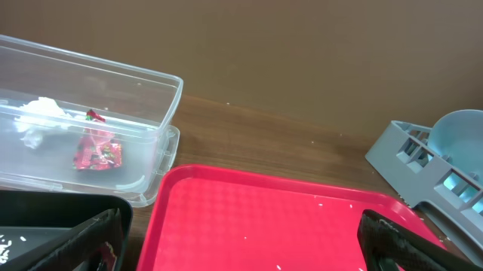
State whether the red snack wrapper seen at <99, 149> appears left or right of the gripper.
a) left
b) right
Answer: a)
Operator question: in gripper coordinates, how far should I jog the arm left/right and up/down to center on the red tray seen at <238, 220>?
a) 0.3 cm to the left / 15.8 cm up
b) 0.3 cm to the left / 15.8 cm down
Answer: b)
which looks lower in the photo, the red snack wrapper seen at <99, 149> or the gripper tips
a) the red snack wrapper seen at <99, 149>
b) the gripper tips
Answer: b)
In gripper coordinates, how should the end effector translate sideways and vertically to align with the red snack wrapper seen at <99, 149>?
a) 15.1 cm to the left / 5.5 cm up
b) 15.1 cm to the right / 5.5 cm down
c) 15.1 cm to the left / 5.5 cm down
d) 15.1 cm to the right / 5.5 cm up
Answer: c)
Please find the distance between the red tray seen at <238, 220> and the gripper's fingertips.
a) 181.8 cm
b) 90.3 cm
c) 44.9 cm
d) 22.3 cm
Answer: d)
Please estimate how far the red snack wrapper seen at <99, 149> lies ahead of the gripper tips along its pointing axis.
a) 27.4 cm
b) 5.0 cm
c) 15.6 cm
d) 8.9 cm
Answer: c)
